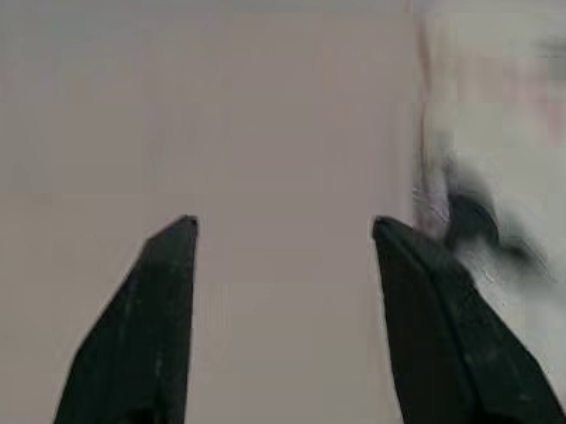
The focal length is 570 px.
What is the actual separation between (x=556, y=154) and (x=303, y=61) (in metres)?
0.376

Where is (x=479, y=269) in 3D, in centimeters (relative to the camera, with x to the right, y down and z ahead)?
(17.2, 5.0, 52.9)

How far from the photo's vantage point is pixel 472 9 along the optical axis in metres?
0.925

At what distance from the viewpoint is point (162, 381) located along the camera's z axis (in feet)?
0.232

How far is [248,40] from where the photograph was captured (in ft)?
2.930

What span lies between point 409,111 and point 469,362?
748 millimetres

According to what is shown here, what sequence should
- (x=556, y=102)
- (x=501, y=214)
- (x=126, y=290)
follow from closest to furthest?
(x=126, y=290), (x=501, y=214), (x=556, y=102)

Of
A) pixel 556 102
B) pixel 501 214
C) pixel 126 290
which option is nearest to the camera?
pixel 126 290

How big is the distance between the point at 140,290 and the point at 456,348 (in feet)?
0.142

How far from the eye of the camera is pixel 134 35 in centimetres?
87.9

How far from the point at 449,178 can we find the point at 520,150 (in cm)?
10.9

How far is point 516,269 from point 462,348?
0.490 metres

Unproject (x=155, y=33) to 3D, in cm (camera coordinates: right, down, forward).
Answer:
(-20.5, -28.8, 89.1)

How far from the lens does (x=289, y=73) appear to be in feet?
2.744

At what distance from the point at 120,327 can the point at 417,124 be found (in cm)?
69.7

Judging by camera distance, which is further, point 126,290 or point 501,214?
point 501,214

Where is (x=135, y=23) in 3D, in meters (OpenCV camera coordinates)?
(-0.243, -0.311, 0.909)

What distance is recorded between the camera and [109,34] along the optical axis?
0.877 metres

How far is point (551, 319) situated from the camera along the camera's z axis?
497 mm

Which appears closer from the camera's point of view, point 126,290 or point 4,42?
point 126,290

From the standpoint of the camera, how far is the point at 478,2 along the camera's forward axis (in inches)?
36.73

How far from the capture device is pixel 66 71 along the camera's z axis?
801 mm
